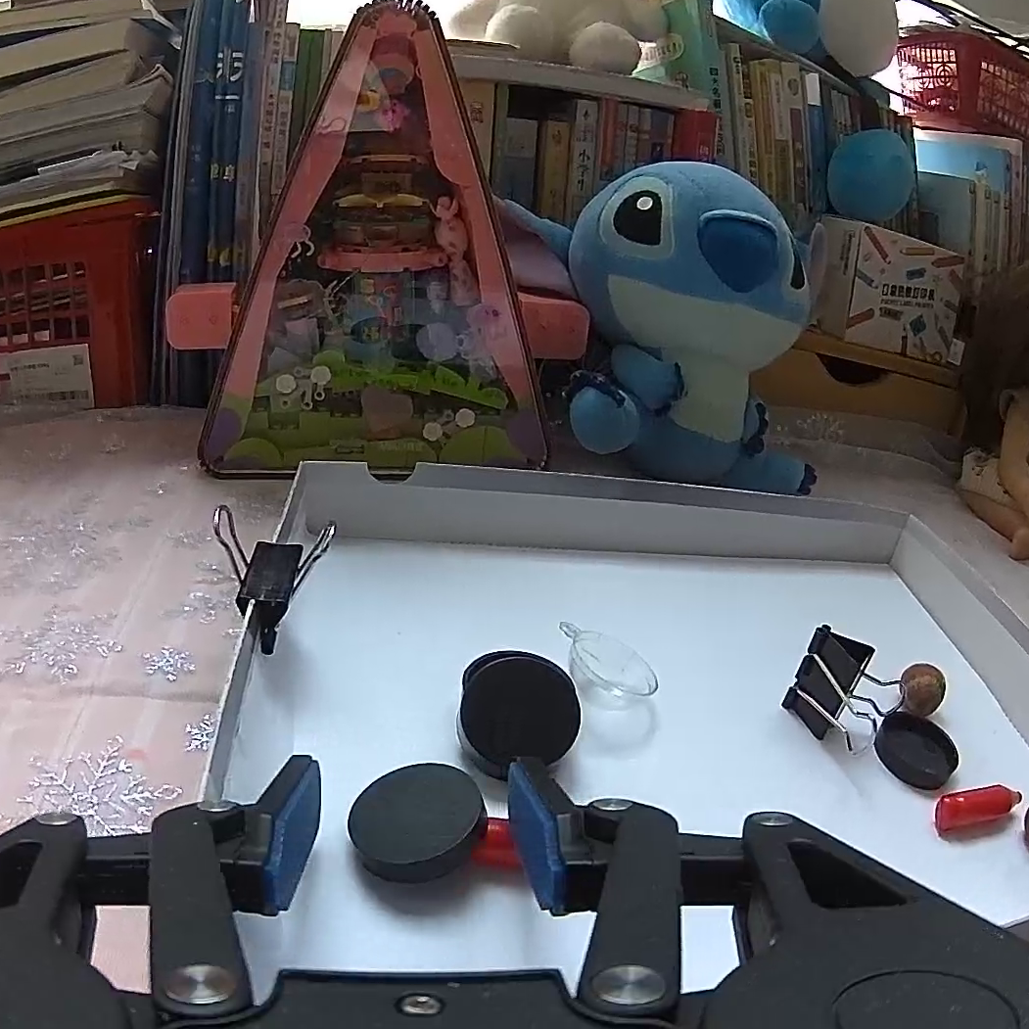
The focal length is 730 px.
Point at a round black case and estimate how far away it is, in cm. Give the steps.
Location: (518, 717)
Opposite edges: (457, 728), (576, 691)
Span in pixels = √((576 − 457)² + (728 − 691)²) = 125 px
Real span ≈ 3.5 cm
Depth = focal length × real span ÷ span in pixels = 730 × 3.5 ÷ 125 = 20.4 cm
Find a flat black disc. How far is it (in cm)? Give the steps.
Location: (417, 834)
Opposite edges: (354, 848), (483, 799)
Span in pixels = √((483 − 354)² + (848 − 799)²) = 138 px
Real span ≈ 3.3 cm
Depth = focal length × real span ÷ span in pixels = 730 × 3.3 ÷ 138 = 17.5 cm
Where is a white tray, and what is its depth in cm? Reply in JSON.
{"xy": [954, 607], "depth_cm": 27.5}
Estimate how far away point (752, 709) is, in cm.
23.1
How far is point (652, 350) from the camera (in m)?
0.371
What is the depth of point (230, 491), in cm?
34.4
